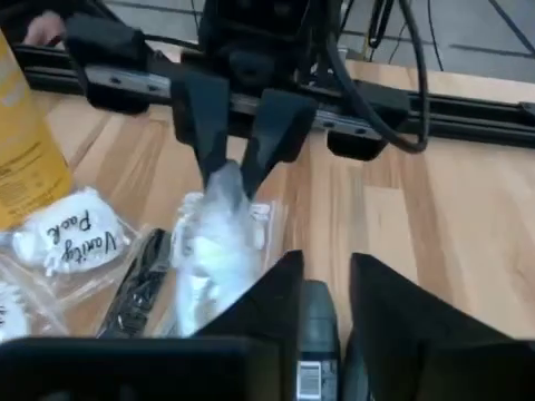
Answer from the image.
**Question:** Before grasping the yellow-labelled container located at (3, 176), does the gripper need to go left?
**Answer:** Yes

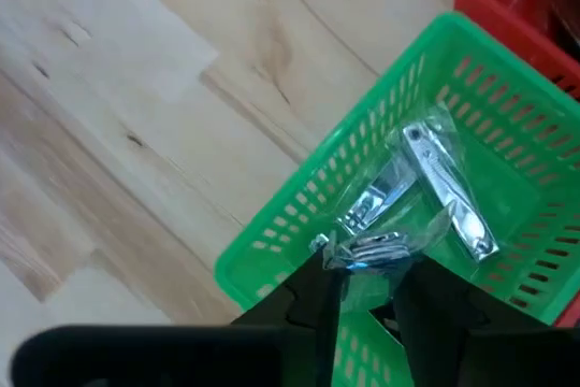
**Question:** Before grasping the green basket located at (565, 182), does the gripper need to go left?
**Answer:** No

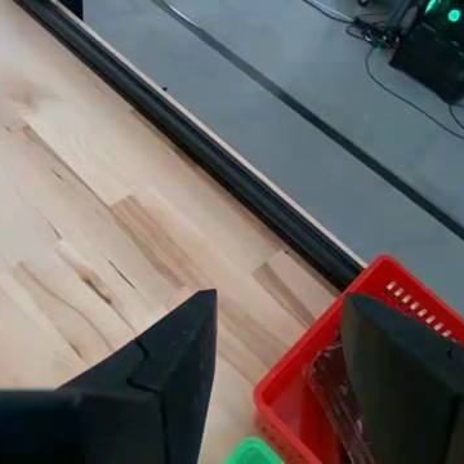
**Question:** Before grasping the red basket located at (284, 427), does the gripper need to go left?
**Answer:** No

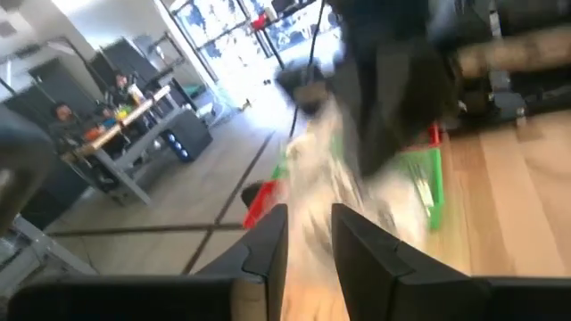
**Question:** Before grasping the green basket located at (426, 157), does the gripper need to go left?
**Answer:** No

